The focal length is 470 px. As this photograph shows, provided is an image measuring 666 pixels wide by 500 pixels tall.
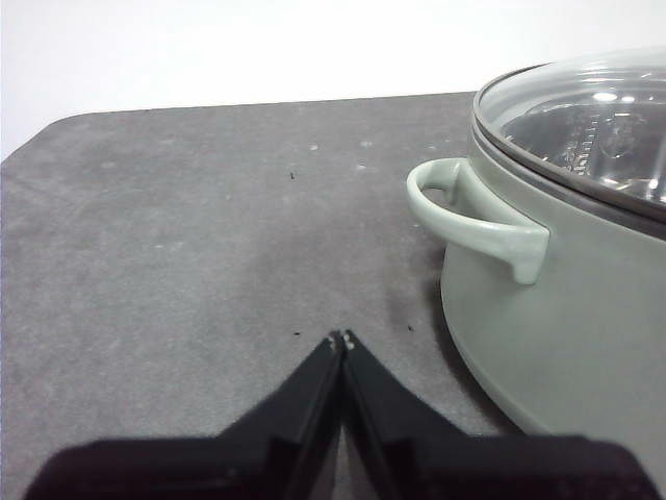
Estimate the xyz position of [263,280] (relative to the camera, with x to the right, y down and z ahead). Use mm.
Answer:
(-58, 23, 354)

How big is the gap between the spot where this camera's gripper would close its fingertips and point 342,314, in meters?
0.19

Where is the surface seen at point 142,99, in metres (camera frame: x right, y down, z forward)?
(-0.306, -0.233, 0.732)

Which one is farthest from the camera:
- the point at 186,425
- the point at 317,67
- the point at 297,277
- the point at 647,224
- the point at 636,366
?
the point at 317,67

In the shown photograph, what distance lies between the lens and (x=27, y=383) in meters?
0.28

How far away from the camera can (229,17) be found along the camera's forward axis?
2.238 feet

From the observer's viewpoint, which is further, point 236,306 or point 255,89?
point 255,89

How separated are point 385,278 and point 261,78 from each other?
50.1cm

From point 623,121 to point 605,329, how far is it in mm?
185

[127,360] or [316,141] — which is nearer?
[127,360]

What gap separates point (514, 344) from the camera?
21.5 centimetres

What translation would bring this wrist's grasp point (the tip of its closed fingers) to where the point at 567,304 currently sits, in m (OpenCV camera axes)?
(0.087, -0.006, 0.050)

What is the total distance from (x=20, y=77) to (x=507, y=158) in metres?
0.77

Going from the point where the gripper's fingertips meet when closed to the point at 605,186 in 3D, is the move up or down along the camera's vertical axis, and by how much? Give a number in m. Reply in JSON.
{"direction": "up", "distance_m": 0.048}

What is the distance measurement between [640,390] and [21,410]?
0.983 ft

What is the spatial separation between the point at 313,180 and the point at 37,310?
0.894 ft

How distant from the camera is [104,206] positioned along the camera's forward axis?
45.9 cm

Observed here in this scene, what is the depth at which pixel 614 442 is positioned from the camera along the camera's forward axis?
18.3 cm

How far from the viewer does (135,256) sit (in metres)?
0.38

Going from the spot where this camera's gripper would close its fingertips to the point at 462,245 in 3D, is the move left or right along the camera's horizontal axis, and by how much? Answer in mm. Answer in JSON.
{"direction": "right", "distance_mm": 49}

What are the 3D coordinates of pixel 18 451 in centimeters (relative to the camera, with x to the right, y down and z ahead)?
(-16.4, 10.2, 24.0)

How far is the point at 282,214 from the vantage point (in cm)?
44.0

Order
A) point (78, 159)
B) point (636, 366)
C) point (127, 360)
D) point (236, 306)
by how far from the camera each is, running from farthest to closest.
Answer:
point (78, 159) > point (236, 306) > point (127, 360) > point (636, 366)

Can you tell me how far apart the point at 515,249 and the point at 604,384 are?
0.198ft

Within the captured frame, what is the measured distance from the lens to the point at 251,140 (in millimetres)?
605

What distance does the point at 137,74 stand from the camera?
71.2 cm

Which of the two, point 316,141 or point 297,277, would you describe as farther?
point 316,141
